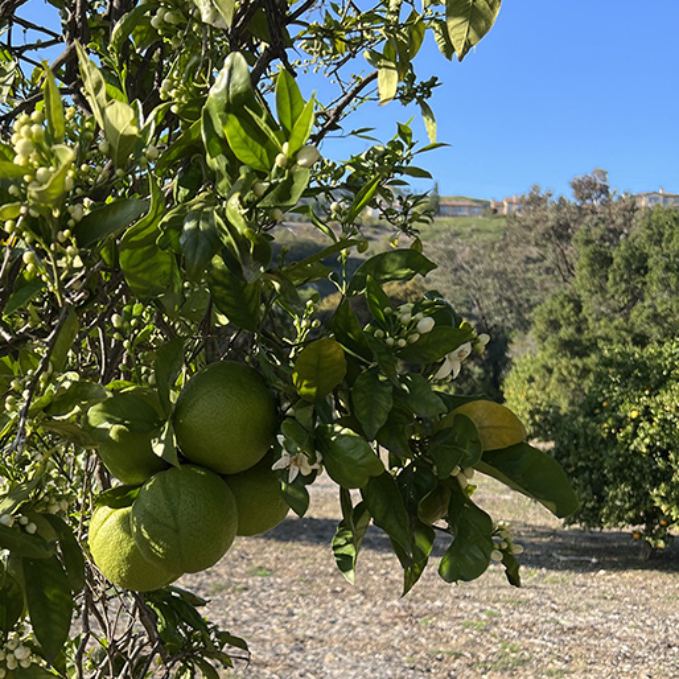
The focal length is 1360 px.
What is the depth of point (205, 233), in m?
0.851
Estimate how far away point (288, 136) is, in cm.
84.7
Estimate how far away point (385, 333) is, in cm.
94.4
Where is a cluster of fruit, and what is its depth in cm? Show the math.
Position in the image: (190, 486)
Endpoints: (114, 583), (266, 383)
Apparent size = √((266 - 114)² + (583 - 383)²) = 251 px
True size ≈ 17.7 cm
Distance = focal length × true size / apparent size = 1360 × 17.7 / 251 = 95.9 cm
